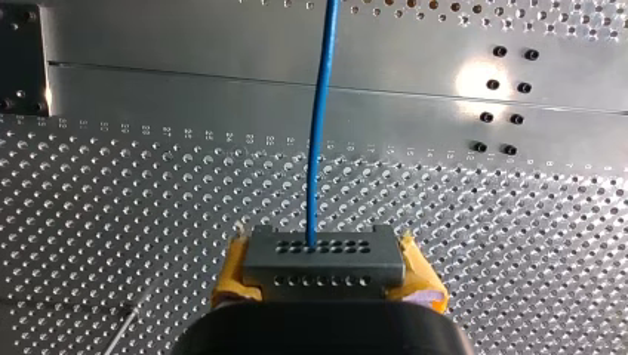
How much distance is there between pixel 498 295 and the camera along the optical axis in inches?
19.41

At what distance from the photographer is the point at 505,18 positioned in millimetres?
405

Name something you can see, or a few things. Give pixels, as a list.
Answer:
- blue cable (320, 133)
- grey connector (325, 269)

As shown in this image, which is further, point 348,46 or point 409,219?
point 409,219

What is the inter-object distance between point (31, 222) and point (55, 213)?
3.0cm

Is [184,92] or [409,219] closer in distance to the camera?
[184,92]

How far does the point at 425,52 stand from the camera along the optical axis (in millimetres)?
413

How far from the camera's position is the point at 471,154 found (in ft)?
1.455

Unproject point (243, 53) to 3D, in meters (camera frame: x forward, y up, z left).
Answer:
(0.412, 0.126, 0.067)

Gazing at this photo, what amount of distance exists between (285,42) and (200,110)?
103 millimetres

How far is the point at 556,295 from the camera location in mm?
495

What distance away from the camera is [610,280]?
490 millimetres

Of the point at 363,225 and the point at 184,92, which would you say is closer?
the point at 184,92

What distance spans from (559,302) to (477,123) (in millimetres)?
230

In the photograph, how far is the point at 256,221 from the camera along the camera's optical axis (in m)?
0.462

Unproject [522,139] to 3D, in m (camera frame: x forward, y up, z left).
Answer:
(0.439, 0.049, -0.202)

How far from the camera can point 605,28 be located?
0.408m

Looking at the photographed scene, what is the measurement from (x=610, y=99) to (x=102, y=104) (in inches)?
19.07
